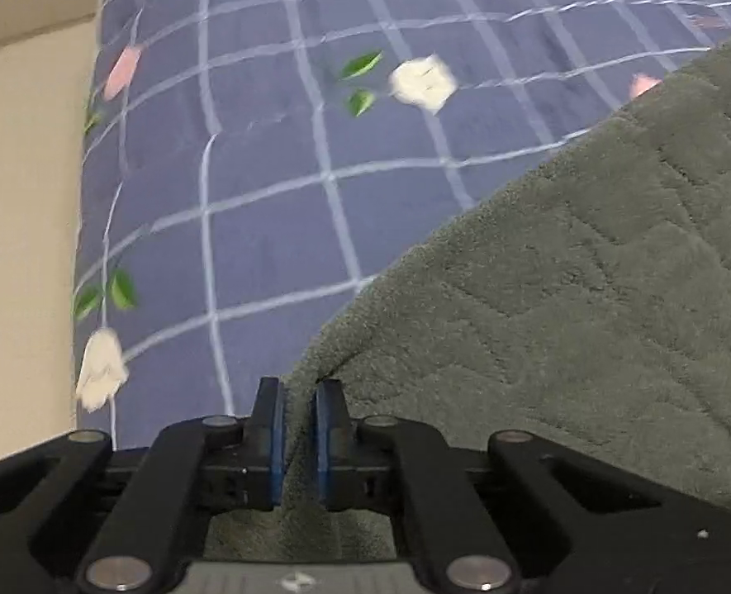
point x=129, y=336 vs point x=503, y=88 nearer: point x=129, y=336
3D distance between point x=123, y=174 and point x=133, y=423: 170mm
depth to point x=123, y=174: 359mm
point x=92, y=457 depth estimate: 85mm
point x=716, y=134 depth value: 236mm
